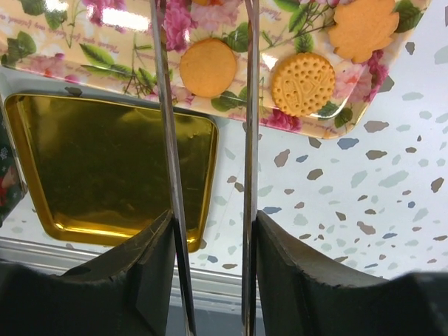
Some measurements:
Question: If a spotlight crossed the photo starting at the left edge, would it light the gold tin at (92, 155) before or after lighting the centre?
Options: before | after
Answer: before

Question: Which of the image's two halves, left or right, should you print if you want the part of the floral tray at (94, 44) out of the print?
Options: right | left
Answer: right

